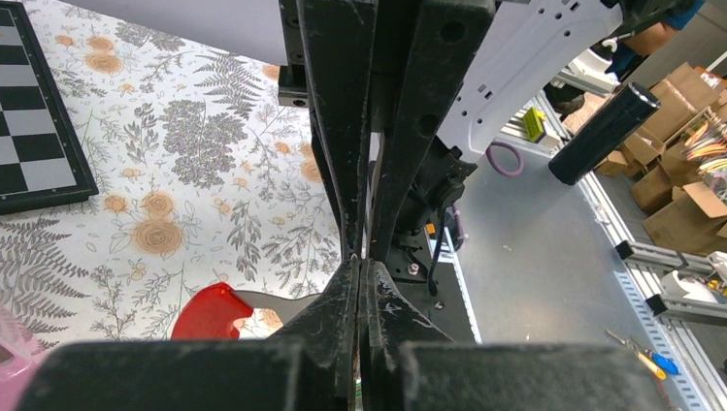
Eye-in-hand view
Question: Give me the range from the camera to the spot at 27,83. [cm]
Answer: 45.1 cm

Question: Say whether the spot at 346,91 sits closer to the lens than the spot at 9,181 does.
Answer: Yes

Question: Distance of the spot at 441,128 from the lens, in cm?
Answer: 44.6 cm

Question: Can you tell how far the spot at 663,260 is from the camera, in cm?
Answer: 76.2 cm

Question: Tell me by how much the spot at 338,259 is farther from the camera than the spot at 331,294. [cm]
Answer: 38.7 cm

Question: Roughly how far is the spot at 9,181 from the spot at 441,128 in the actual scene, in cm?
Answer: 41.0 cm

